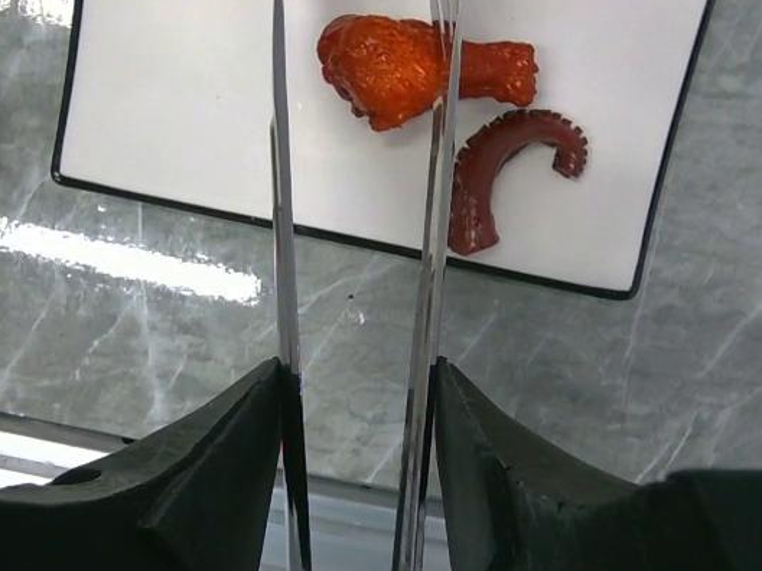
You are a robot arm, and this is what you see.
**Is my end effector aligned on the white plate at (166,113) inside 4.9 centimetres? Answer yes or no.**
no

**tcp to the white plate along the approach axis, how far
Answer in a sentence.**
The white plate lies ahead of the gripper tips, along the gripper axis, by 9.7 centimetres.

